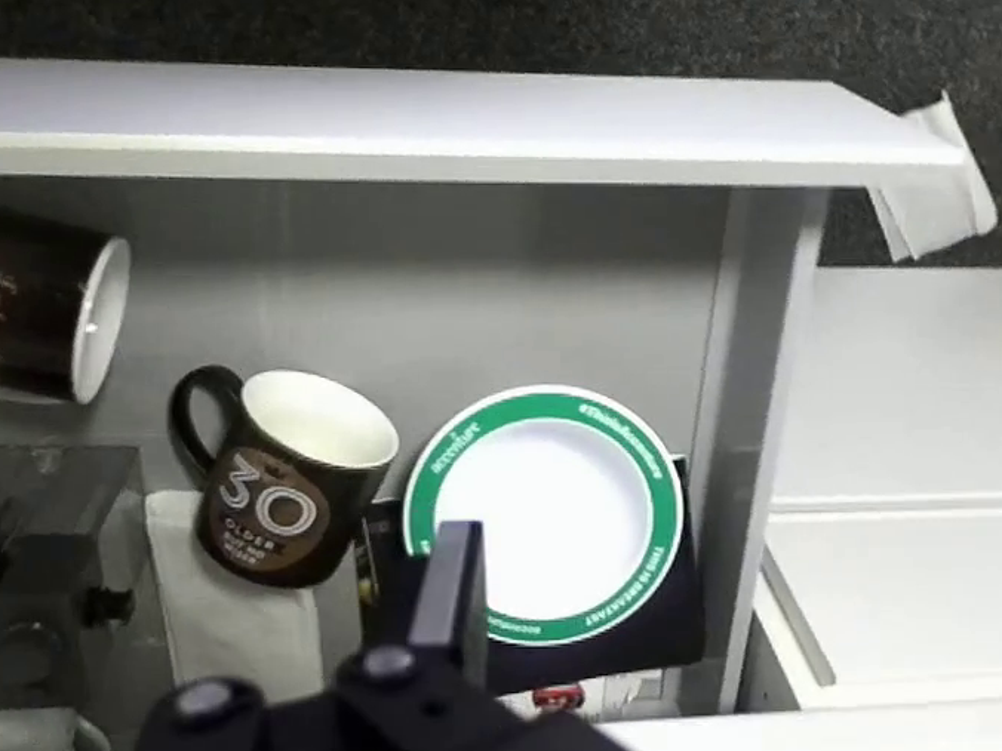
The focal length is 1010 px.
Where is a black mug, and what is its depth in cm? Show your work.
Pixel: (292, 471)
Edges: (215, 559), (309, 374)
Apparent size = sqrt((309 - 215)^2 + (559 - 374)^2) = 208 px
True size: about 11.9 cm
Distance from the camera = focal length * true size / apparent size = 1010 * 11.9 / 208 = 57.8 cm
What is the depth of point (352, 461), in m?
0.604
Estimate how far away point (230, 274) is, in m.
0.567
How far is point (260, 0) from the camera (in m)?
1.091
